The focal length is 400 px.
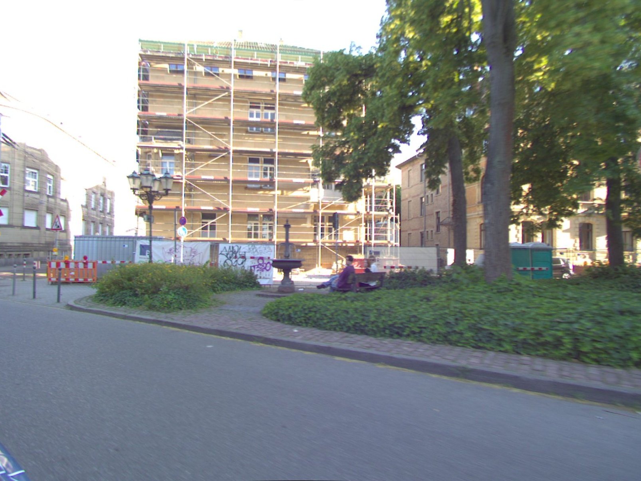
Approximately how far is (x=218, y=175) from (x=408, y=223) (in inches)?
1181

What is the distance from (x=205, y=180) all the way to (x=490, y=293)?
2221 cm

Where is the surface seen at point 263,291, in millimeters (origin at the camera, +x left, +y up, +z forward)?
(2018, -1738, 13982)

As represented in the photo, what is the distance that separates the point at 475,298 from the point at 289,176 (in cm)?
2284

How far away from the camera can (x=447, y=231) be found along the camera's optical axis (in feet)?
137

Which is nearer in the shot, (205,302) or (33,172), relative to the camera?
(205,302)

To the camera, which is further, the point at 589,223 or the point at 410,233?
the point at 410,233

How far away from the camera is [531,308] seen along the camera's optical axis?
664 cm

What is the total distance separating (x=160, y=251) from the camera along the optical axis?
17536 mm

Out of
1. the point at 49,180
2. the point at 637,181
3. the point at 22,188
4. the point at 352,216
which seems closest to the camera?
the point at 637,181

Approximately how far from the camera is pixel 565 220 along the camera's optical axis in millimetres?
18631

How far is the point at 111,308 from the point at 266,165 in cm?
2389

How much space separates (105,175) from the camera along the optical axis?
61.3 metres

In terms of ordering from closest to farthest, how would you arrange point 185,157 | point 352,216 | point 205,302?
point 205,302
point 185,157
point 352,216

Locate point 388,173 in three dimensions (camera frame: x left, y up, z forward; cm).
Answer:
(-276, 265, 1653)

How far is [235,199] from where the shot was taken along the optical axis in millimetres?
28108

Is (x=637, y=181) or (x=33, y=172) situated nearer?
(x=637, y=181)

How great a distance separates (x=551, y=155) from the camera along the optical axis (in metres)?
14.9

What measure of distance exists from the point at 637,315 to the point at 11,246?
47864mm

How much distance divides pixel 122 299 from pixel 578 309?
9.73 m

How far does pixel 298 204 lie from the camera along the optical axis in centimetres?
2788

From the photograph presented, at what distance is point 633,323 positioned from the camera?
565cm

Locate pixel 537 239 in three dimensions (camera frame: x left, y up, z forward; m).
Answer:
(-16.98, 0.06, 32.23)
